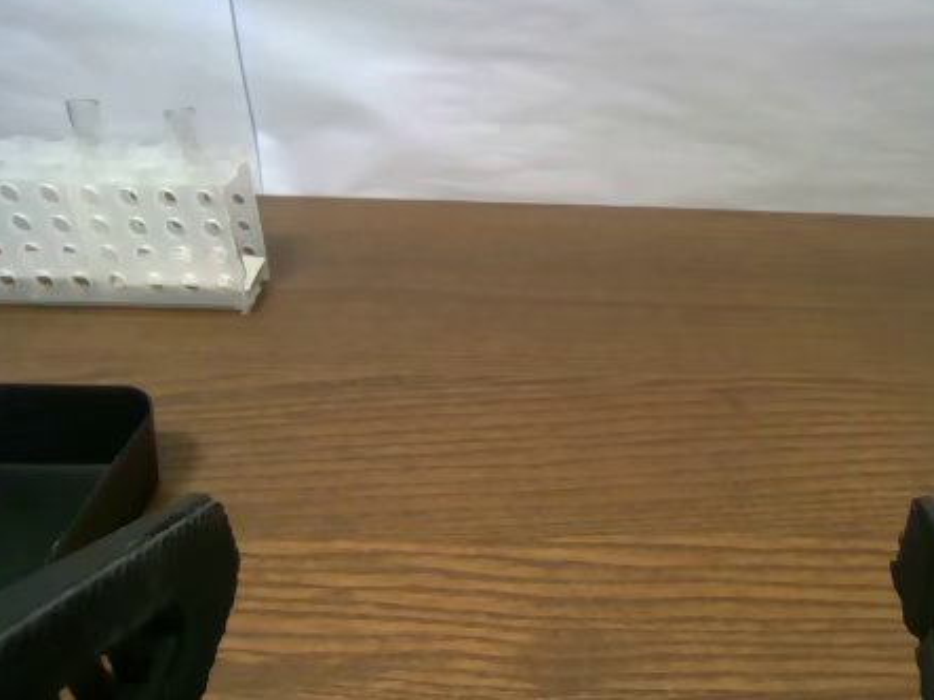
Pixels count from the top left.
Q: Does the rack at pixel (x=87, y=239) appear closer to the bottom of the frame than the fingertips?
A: no
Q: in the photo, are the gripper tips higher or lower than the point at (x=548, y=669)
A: higher
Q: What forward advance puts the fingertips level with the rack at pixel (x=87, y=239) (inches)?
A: 11.4
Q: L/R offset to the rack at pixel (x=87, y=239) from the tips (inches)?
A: 12.3 left
